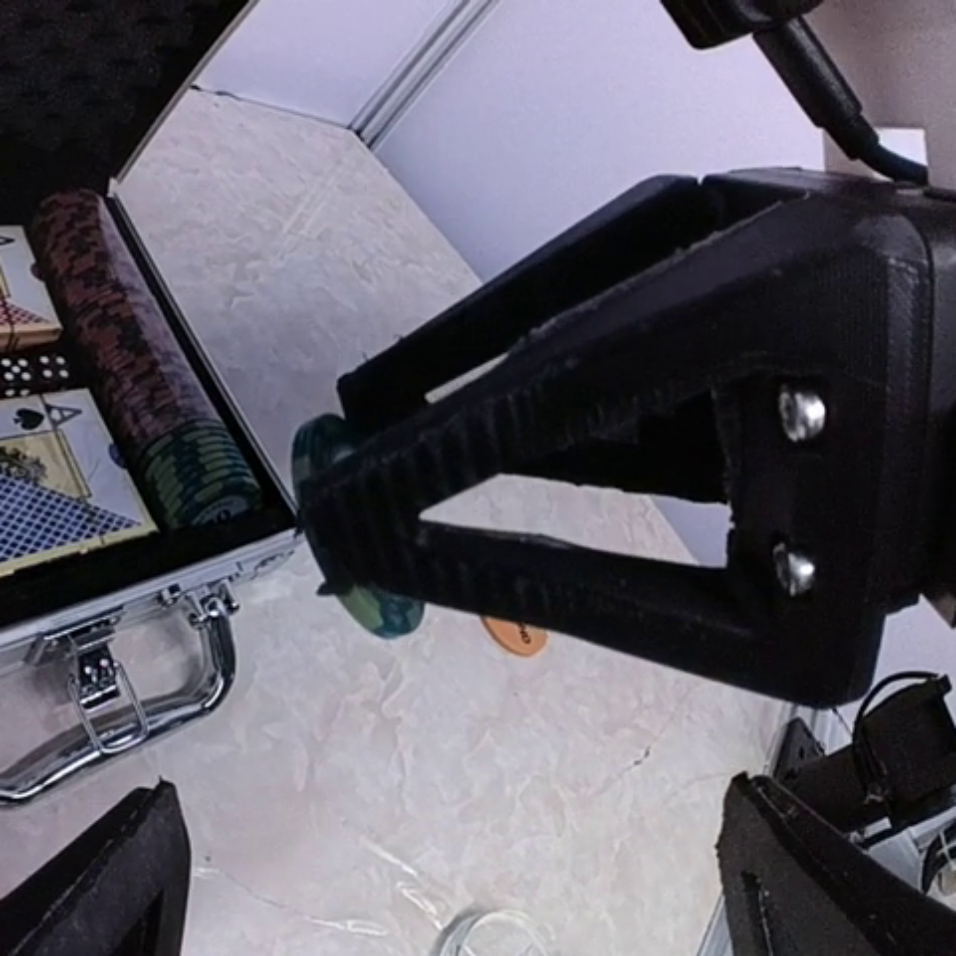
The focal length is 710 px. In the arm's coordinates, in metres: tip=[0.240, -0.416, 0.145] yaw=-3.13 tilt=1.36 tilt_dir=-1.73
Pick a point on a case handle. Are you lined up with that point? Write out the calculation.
Case handle: at (146, 721)
Spot straight below the gripper: (157, 930)
Error right in the image ≈ -0.020 m
Error up in the image ≈ 0.059 m
Image right, in the arm's axes = (cos(yaw), sin(yaw)) = (cos(-3.13), sin(-3.13)) = (-1.000, -0.012)
Image up, in the arm's axes = (-sin(yaw), cos(yaw)) = (0.012, -1.000)
Move = error right × image right + error up × image up = -0.020 × (-1.000, -0.012) + 0.059 × (0.012, -1.000) = (0.021, -0.059) m
Target = tip + move = (0.240, -0.416) + (0.021, -0.059) = (0.261, -0.475) m
Length of the move = √(0.021² + (-0.059)²) = 0.063 m
Lined up (within 0.02 m)? 0.063 ≥ 0.02, so no
